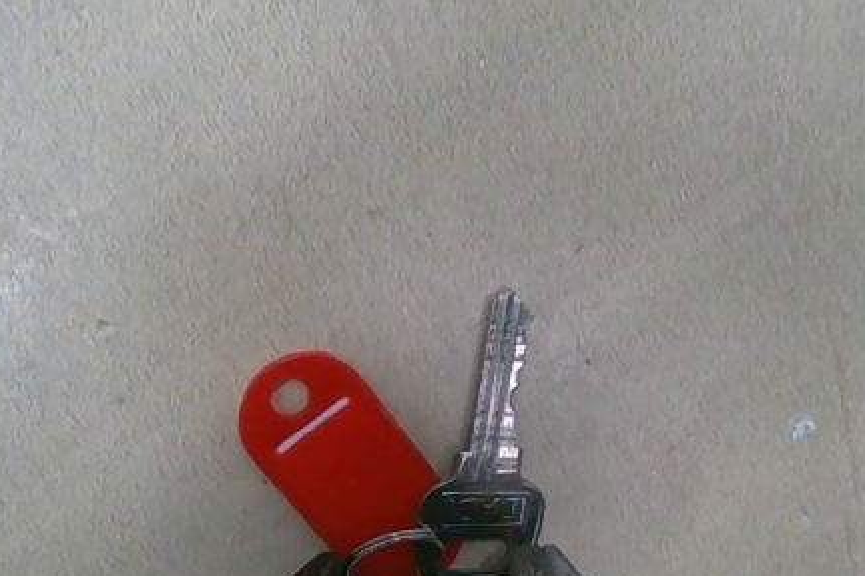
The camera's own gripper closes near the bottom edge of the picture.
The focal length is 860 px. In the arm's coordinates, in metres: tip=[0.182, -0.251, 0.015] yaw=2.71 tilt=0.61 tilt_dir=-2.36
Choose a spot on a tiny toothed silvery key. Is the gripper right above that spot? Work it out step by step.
Tiny toothed silvery key: at (481, 505)
Where the gripper would land: (439, 557)
Gap right in the image ≈ 0.008 m
Gap up in the image ≈ 0.009 m
Image right, in the arm's axes = (cos(yaw), sin(yaw)) = (cos(2.71), sin(2.71)) = (-0.908, 0.418)
Image up, in the arm's axes = (-sin(yaw), cos(yaw)) = (-0.418, -0.908)
Move = gap right × image right + gap up × image up = 0.008 × (-0.908, 0.418) + 0.009 × (-0.418, -0.908) = (-0.011, -0.005) m
New position = tip + move = (0.182, -0.251) + (-0.011, -0.005) = (0.171, -0.256) m
Distance to move = √((-0.011)² + (-0.005)²) = 0.012 m
Lined up (within 0.02 m)? 0.012 < 0.02, so yes
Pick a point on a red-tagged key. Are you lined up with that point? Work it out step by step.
Red-tagged key: at (327, 445)
Where the gripper would land: (439, 557)
Gap right in the image ≈ -0.018 m
Gap up in the image ≈ 0.022 m
Image right, in the arm's axes = (cos(yaw), sin(yaw)) = (cos(2.71), sin(2.71)) = (-0.908, 0.418)
Image up, in the arm's axes = (-sin(yaw), cos(yaw)) = (-0.418, -0.908)
Move = gap right × image right + gap up × image up = -0.018 × (-0.908, 0.418) + 0.022 × (-0.418, -0.908) = (0.007, -0.028) m
New position = tip + move = (0.182, -0.251) + (0.007, -0.028) = (0.189, -0.279) m
Distance to move = √(0.007² + (-0.028)²) = 0.029 m
Lined up (within 0.02 m)? 0.029 ≥ 0.02, so no
